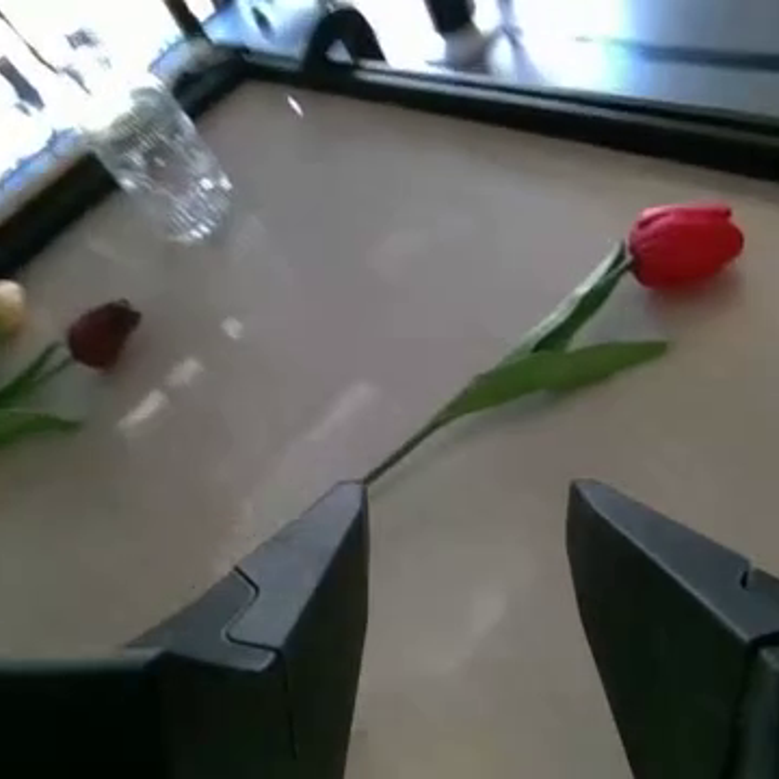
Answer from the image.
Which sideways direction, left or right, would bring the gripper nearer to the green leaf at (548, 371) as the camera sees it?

Right

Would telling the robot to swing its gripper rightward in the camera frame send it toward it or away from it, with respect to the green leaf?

Toward it

